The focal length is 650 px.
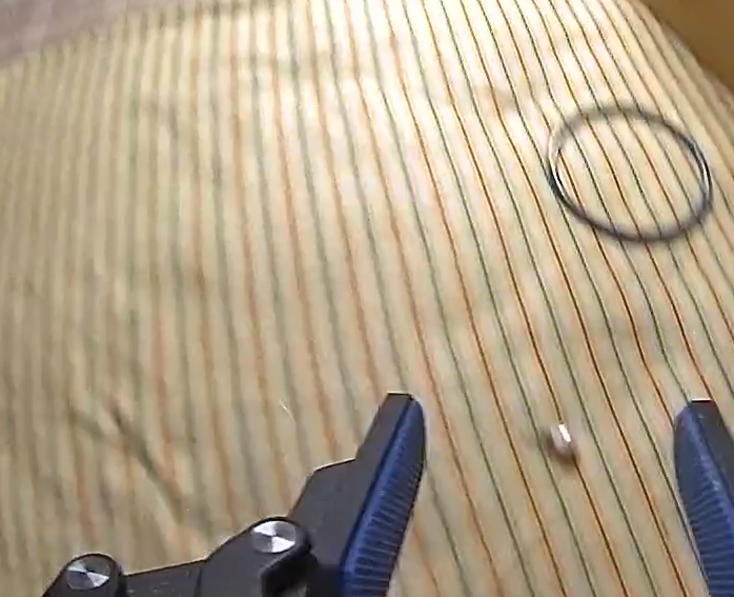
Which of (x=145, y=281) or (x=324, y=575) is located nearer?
(x=324, y=575)

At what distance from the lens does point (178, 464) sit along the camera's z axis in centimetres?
20.3

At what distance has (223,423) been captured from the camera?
0.685 feet

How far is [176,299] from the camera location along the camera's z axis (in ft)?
0.753

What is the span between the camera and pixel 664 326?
8.48 inches

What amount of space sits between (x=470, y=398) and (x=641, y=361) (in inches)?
2.47

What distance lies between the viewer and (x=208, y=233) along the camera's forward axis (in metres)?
0.241

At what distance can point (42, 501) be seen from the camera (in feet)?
0.649

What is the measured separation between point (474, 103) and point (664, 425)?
0.504 feet

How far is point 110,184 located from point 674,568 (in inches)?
9.93

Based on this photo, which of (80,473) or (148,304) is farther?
(148,304)

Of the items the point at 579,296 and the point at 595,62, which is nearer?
the point at 579,296

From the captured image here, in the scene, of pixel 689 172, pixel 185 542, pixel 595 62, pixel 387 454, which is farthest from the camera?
pixel 595 62

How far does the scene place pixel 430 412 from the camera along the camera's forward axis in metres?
0.207

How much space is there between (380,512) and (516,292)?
145mm

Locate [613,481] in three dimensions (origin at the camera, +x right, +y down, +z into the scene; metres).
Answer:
(0.077, 0.061, 0.193)

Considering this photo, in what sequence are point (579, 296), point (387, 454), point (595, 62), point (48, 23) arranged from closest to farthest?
1. point (387, 454)
2. point (579, 296)
3. point (595, 62)
4. point (48, 23)

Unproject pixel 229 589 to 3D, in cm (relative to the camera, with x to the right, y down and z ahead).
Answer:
(-1.9, 3.5, 7.3)

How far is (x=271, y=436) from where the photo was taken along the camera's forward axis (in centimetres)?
20.7

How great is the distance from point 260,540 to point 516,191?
7.48 inches

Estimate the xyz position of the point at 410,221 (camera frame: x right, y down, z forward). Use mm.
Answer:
(16, -28, 238)

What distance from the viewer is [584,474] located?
0.196 meters

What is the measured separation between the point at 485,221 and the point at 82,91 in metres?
0.198
